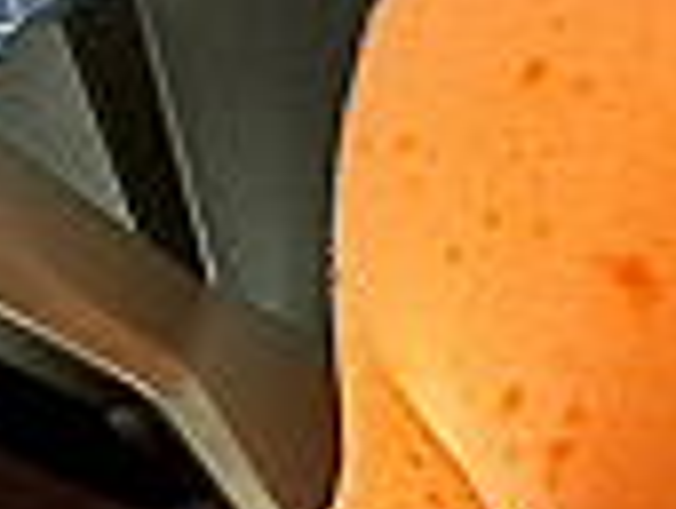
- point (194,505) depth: 19.9 centimeters.
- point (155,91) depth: 39.9 centimeters.
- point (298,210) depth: 35.3 centimeters.
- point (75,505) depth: 18.0 centimeters.
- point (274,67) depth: 34.9 centimeters.
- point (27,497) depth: 17.3 centimeters.
